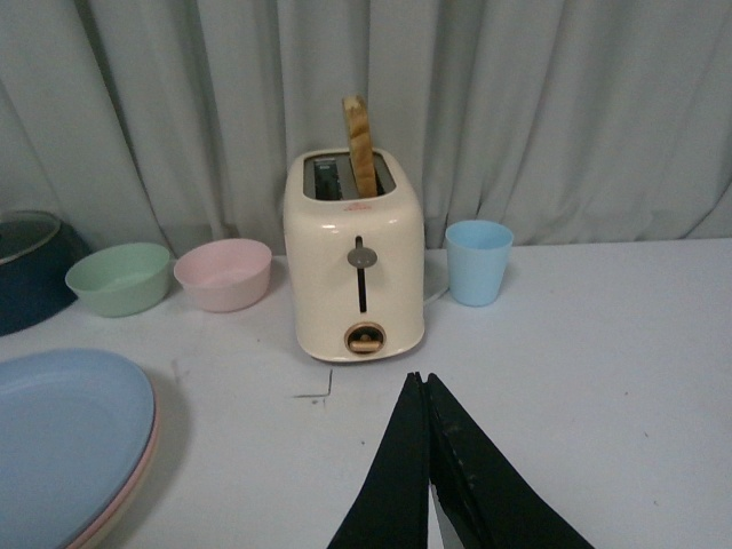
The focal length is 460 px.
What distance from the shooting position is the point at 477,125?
0.538 meters

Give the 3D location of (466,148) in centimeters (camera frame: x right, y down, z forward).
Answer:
(12.2, -16.2, 55.6)

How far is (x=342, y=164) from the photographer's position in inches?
20.14

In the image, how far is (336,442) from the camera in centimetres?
38.0

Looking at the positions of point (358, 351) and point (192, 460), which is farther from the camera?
point (358, 351)

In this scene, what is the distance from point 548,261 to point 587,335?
0.521 ft

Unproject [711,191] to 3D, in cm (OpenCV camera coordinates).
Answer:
(46.7, -12.0, 60.9)

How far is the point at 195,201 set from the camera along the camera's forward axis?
0.596 meters

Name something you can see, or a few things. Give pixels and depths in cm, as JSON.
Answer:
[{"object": "toaster", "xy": [352, 260], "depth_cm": 36.8}]

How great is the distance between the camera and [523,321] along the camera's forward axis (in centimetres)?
51.5

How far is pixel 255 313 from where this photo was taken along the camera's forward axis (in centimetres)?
54.0

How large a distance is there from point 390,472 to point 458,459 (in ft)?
0.036

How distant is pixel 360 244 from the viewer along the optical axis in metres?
0.379

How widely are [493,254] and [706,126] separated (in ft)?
1.081

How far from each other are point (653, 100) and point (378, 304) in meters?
0.421

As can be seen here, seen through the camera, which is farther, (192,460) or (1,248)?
(1,248)

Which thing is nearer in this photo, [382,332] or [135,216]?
[382,332]

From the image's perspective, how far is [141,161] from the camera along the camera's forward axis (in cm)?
56.1
